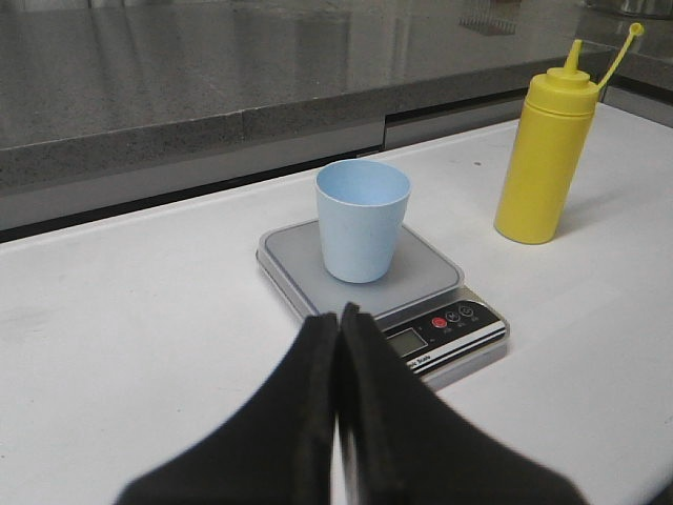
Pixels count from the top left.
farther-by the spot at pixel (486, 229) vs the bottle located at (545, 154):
3.0 inches
